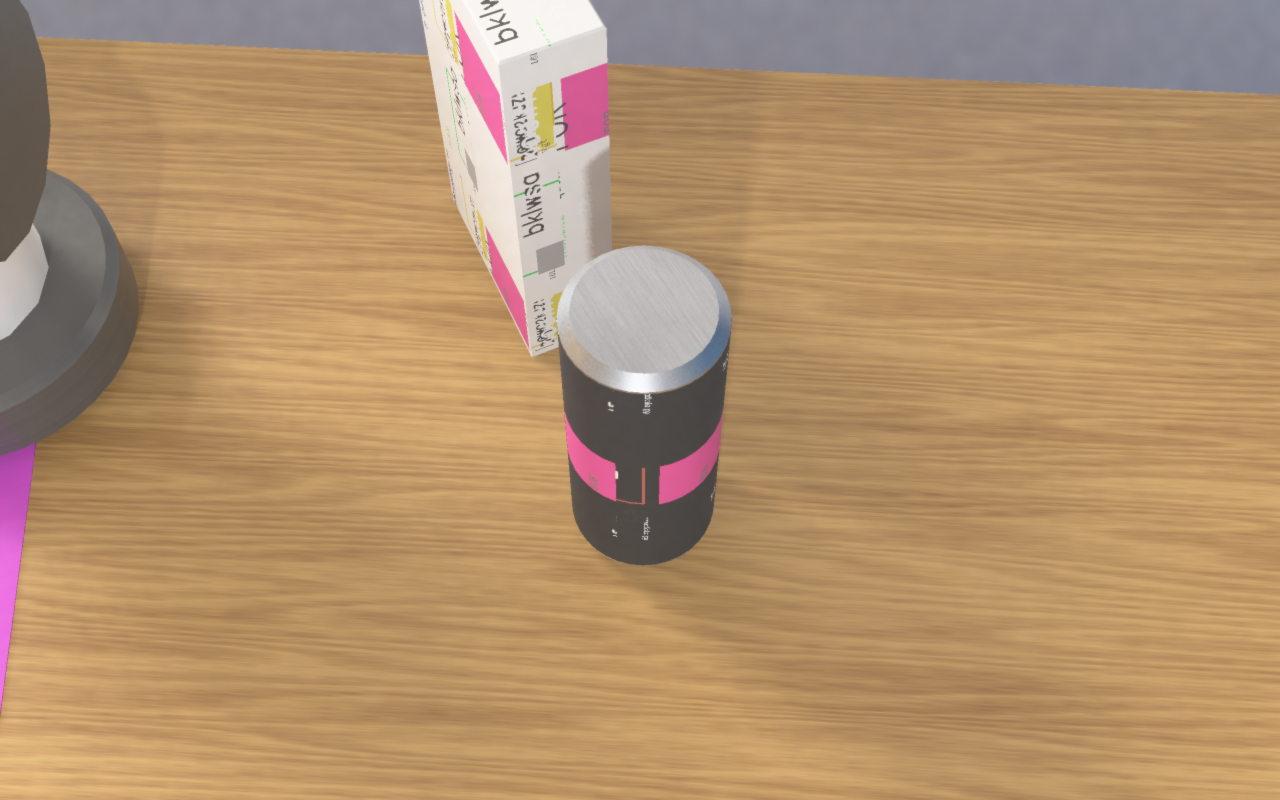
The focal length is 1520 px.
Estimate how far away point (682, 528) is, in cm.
53.8
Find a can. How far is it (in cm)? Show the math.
Pixel: (643, 400)
Endpoints: (564, 406), (723, 406)
Size in pixels = 723 - 564 = 159 px
Real size ~ 5.0 cm
Distance from the camera = focal length * real size / size in pixels = 1520 * 5.0 / 159 = 47.8 cm
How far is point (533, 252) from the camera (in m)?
0.548
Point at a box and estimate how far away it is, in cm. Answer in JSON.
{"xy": [526, 142], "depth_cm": 49.6}
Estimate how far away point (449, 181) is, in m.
0.651
